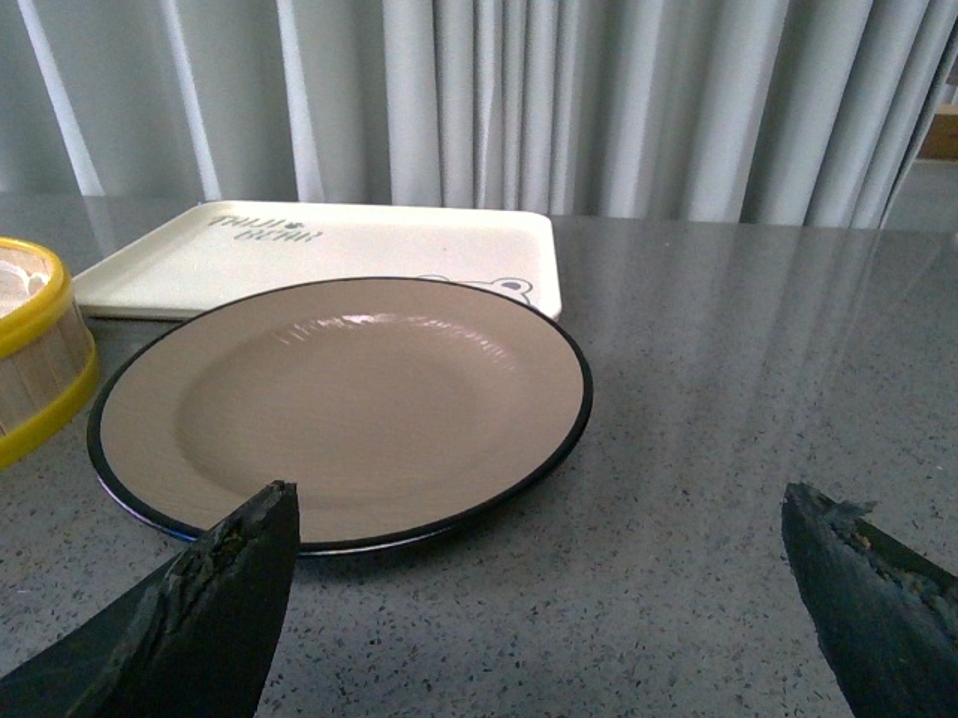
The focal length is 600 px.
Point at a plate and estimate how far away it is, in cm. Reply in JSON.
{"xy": [345, 404], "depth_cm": 31.8}
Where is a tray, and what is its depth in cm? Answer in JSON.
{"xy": [324, 246], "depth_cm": 58.9}
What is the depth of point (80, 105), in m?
0.67
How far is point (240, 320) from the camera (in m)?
0.34
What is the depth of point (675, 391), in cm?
36.6
